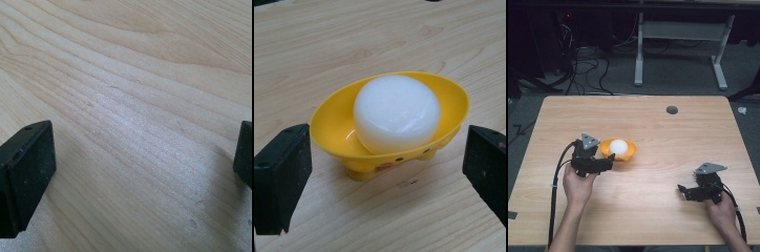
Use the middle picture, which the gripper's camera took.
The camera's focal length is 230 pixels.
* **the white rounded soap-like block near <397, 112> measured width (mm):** 63
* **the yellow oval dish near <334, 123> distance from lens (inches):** 7
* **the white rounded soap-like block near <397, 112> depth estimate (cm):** 16
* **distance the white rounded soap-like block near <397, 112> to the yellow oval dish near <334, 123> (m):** 0.05
